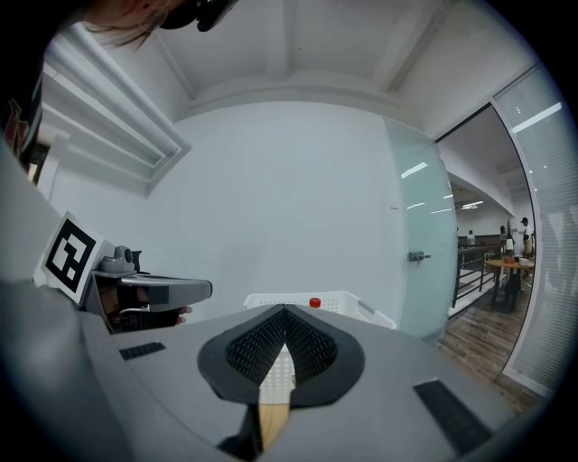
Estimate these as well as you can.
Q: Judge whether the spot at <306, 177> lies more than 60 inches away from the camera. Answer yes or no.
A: No.
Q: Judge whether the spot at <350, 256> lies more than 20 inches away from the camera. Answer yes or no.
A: Yes.
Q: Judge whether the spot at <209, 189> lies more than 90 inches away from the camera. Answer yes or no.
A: No.
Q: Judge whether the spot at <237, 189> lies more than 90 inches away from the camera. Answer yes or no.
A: No.
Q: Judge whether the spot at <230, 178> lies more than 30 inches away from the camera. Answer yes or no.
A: Yes.
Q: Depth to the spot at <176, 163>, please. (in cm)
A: About 98.1 centimetres.
